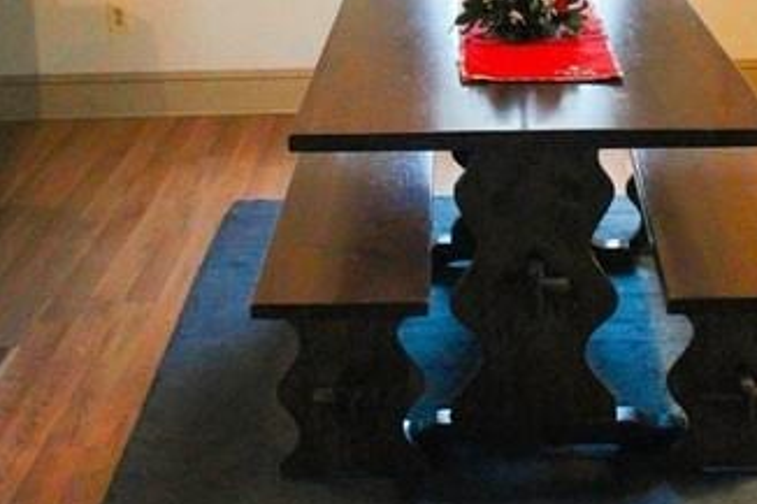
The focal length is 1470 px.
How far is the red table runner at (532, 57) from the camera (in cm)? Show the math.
Edge pixels: (458, 49), (613, 48)
True size ≈ 35.1 cm
Apparent size = √((613 − 458)² + (49 − 48)²) = 155 px
Depth = focal length × true size ÷ apparent size = 1470 × 35.1 ÷ 155 = 332.9 cm
